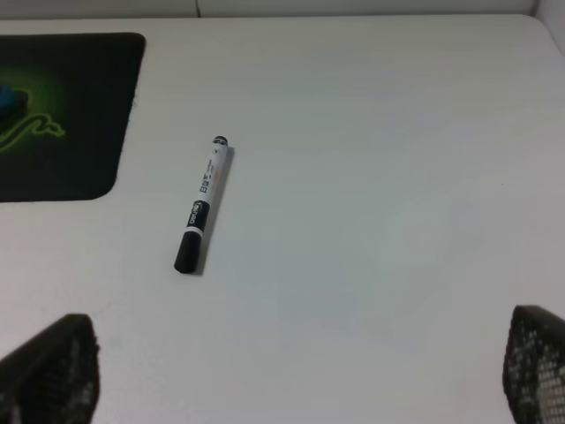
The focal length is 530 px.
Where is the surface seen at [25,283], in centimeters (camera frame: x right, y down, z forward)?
(-19.7, 5.2, 41.5)

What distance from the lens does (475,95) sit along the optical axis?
0.537 metres

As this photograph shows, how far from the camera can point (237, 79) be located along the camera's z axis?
55.8cm

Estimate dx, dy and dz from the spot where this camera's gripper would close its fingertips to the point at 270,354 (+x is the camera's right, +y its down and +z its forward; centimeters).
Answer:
(-1.2, 6.7, 25.6)

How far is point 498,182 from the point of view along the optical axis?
46.8cm

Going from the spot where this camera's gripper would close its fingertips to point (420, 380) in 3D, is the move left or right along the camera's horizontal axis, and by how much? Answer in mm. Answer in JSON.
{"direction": "right", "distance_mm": 90}

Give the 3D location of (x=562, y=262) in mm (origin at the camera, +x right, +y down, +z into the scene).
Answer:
(219, 37, 418)

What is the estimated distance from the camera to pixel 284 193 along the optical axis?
0.464 m

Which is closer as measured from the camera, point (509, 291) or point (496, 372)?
point (496, 372)

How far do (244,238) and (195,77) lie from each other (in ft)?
0.706

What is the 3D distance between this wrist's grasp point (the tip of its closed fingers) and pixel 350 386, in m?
0.259

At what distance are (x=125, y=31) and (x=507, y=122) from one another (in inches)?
16.62

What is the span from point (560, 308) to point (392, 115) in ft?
0.757

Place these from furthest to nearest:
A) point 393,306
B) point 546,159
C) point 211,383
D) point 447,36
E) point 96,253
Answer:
point 447,36
point 546,159
point 96,253
point 393,306
point 211,383

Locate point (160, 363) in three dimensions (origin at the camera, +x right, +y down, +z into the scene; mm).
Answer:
(-84, 103, 373)

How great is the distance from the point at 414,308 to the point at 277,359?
0.108 meters

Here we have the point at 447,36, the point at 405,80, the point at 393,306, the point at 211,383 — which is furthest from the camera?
the point at 447,36

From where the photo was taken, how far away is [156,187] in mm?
471

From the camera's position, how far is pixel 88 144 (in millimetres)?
500

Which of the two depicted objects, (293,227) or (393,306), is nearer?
(393,306)

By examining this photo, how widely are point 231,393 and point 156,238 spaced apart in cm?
14.5

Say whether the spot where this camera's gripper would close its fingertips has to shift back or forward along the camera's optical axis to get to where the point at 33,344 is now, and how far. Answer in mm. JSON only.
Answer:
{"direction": "back", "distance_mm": 19}

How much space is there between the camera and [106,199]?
1.523 ft

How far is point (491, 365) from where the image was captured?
36.9 centimetres

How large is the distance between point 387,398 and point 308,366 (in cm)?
5.6

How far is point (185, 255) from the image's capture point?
0.413 metres

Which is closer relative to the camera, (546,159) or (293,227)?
(293,227)
